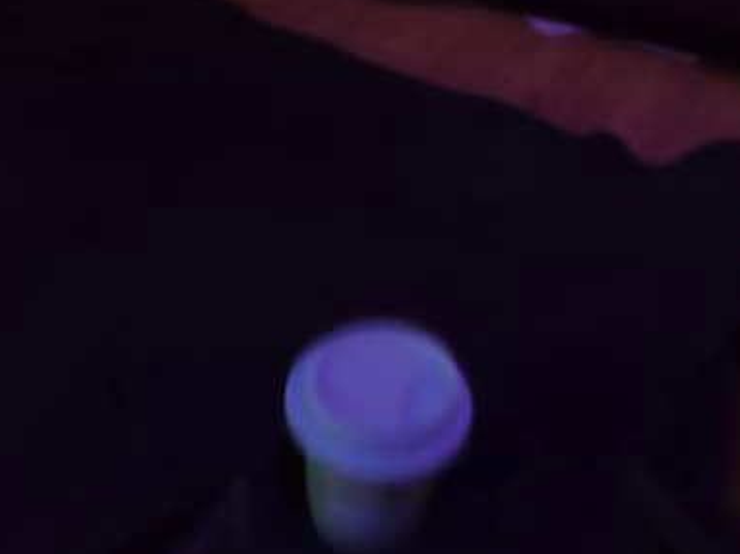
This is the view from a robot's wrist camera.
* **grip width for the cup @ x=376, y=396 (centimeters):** 3.3
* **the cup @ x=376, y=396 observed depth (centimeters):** 16.4
